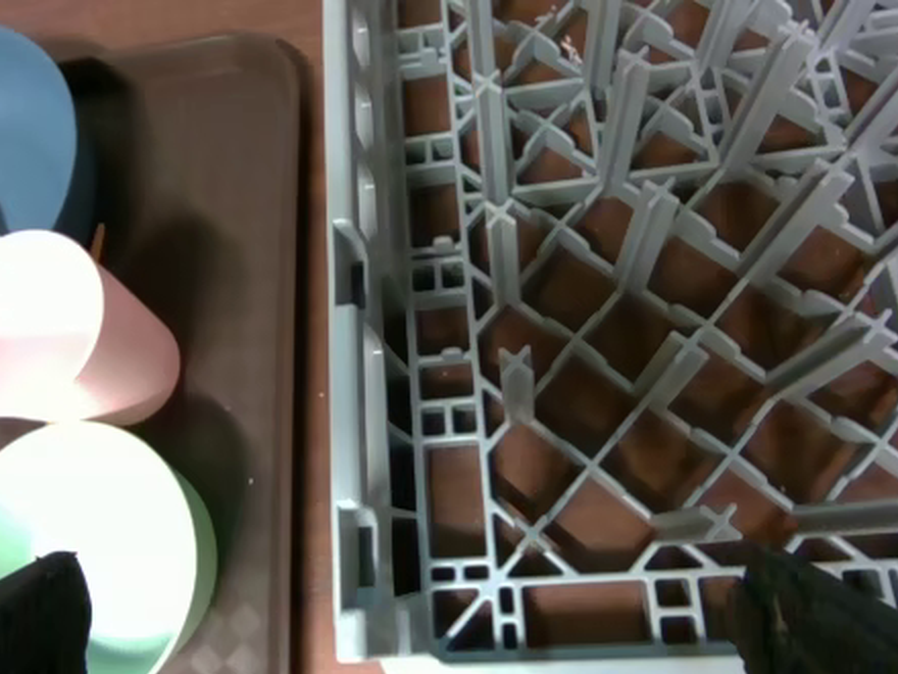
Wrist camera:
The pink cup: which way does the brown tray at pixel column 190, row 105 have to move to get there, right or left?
left

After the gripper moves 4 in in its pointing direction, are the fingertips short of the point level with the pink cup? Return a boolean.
true

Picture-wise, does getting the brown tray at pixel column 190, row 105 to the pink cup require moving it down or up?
down

